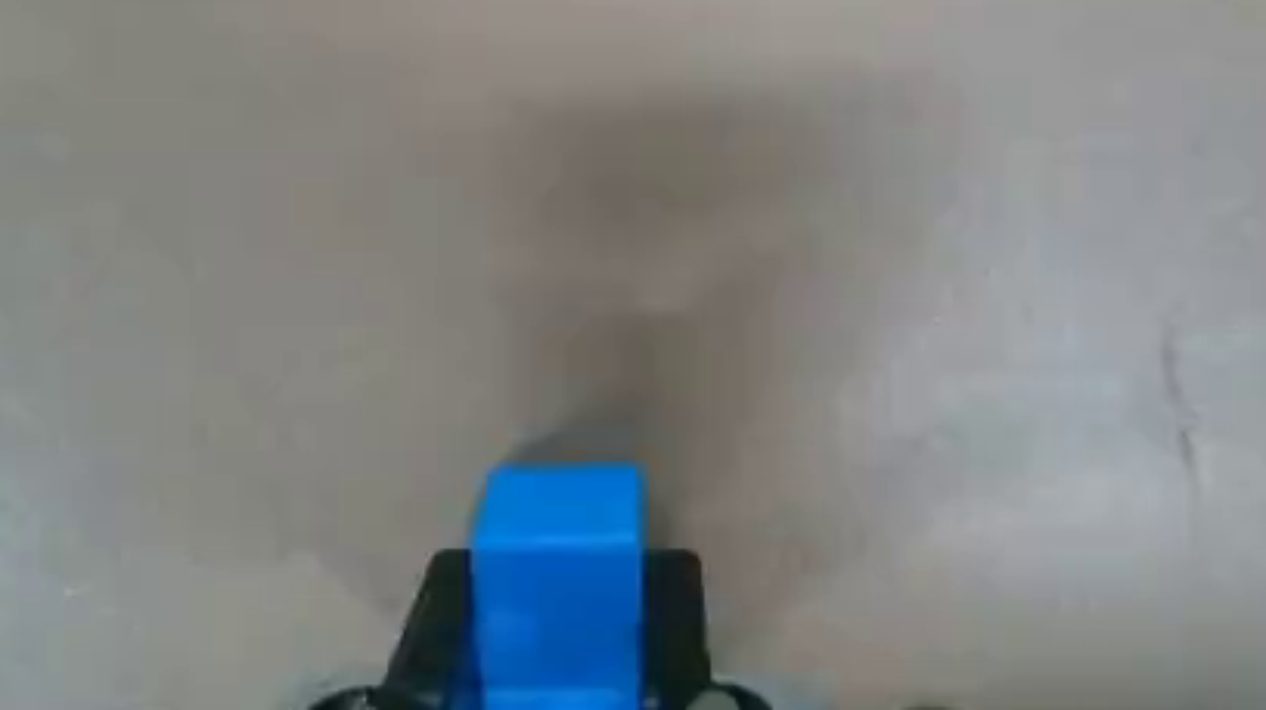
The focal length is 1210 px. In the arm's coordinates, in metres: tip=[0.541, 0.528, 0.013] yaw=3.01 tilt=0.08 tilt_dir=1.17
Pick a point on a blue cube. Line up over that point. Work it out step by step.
Blue cube: pixel (560, 624)
Where the gripper would land: (574, 602)
Gap right in the image: about 0.000 m
Gap up in the image: about 0.009 m
Image right, in the arm's axes = (cos(yaw), sin(yaw)) = (cos(3.01), sin(3.01)) = (-0.991, 0.131)
Image up, in the arm's axes = (-sin(yaw), cos(yaw)) = (-0.131, -0.991)
Move = gap right * image right + gap up * image up = 0.000 * (-0.991, 0.131) + 0.009 * (-0.131, -0.991) = (-0.001, -0.009) m
New position = tip + move = (0.541, 0.528) + (-0.001, -0.009) = (0.540, 0.519) m
Distance to move = sqrt((-0.001)^2 + (-0.009)^2) = 0.009 m
Lined up already (within 0.02 m)? 0.009 < 0.02, so yes
